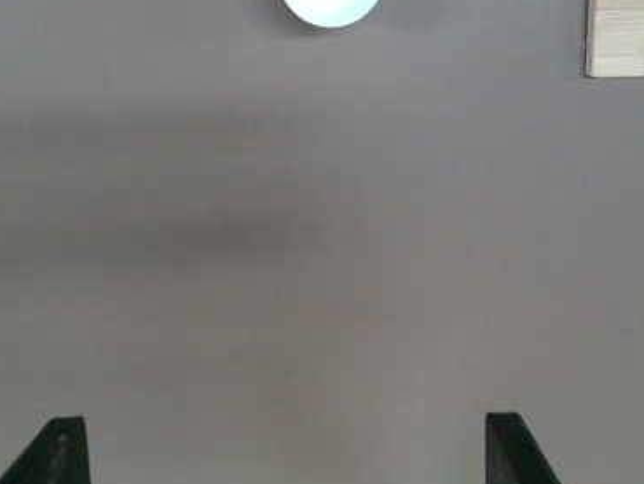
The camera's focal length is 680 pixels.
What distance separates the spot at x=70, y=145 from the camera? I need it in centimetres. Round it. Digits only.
59

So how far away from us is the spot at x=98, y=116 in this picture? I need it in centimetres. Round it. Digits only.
58

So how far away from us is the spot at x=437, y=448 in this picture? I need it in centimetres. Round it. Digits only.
68

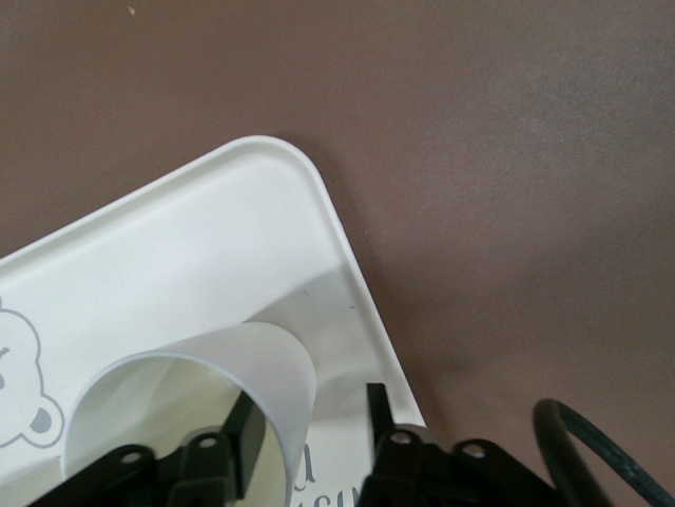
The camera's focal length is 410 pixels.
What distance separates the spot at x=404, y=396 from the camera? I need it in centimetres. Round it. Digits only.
20

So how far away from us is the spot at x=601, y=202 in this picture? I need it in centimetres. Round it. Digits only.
18

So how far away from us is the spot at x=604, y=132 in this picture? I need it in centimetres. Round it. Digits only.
18

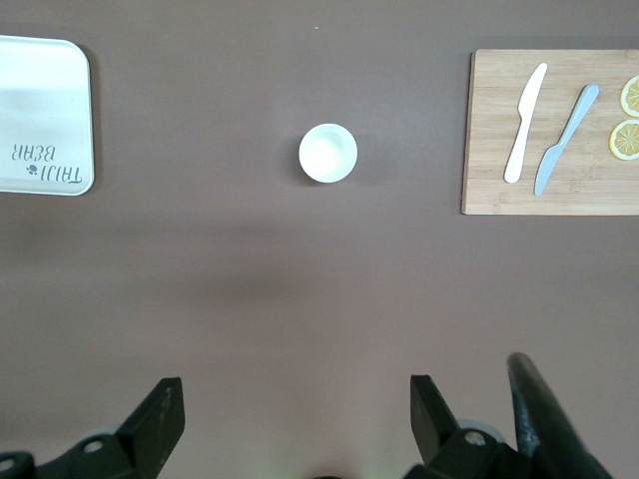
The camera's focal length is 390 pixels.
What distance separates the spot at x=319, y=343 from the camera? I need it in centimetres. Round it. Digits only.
64

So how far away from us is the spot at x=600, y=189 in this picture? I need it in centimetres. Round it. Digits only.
59

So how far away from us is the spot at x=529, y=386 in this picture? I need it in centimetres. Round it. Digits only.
12

